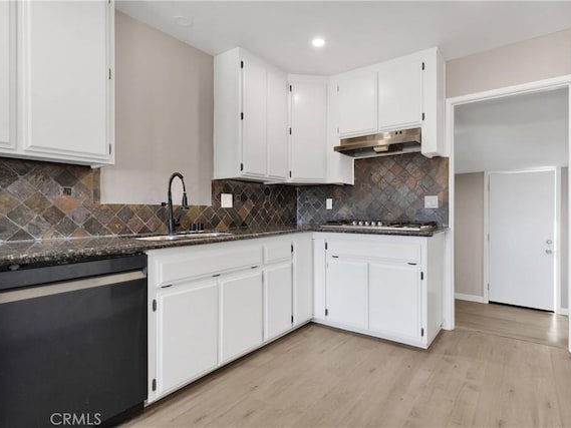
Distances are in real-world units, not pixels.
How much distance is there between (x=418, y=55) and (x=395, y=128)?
623 mm

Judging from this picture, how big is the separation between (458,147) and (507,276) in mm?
1741

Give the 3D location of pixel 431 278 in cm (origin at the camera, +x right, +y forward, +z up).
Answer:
(113, 255, -50)

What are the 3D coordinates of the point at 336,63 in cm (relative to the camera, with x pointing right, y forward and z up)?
(47, 303, 139)

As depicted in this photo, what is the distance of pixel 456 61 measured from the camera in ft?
9.57

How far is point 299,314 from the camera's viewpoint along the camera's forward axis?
2846mm

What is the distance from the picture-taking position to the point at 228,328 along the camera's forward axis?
7.03ft

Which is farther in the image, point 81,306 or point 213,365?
point 213,365

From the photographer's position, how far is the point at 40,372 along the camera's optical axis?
1336 mm

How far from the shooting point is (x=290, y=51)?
2799 mm

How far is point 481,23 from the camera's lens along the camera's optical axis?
236 centimetres

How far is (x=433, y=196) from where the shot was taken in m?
3.02

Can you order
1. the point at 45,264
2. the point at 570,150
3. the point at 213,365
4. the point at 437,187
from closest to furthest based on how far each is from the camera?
the point at 45,264
the point at 213,365
the point at 570,150
the point at 437,187

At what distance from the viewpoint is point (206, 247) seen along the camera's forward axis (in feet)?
6.56

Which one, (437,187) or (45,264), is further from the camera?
(437,187)

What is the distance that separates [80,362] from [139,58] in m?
1.97

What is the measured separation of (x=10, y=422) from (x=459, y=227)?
472 centimetres

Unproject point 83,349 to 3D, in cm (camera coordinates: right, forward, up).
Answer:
(-89, 147, -60)

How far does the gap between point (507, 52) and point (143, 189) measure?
307cm

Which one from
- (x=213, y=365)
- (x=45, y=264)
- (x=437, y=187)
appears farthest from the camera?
(x=437, y=187)

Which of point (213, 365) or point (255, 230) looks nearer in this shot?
point (213, 365)

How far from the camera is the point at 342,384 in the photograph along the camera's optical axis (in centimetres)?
203

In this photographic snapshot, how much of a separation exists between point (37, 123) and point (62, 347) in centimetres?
107
